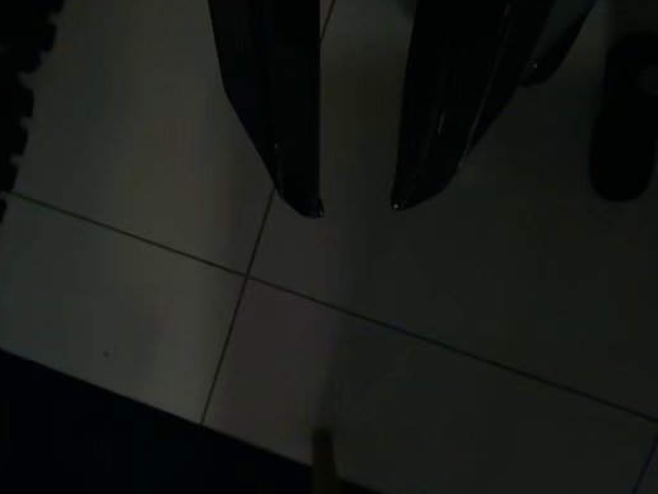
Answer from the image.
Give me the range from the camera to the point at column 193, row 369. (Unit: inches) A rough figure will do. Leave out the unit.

27

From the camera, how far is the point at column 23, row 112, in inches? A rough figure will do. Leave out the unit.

29

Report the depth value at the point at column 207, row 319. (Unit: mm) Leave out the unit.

711

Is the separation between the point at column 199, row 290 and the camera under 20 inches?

No.

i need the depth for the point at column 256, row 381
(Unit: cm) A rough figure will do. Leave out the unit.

71

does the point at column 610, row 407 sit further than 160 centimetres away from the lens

No.

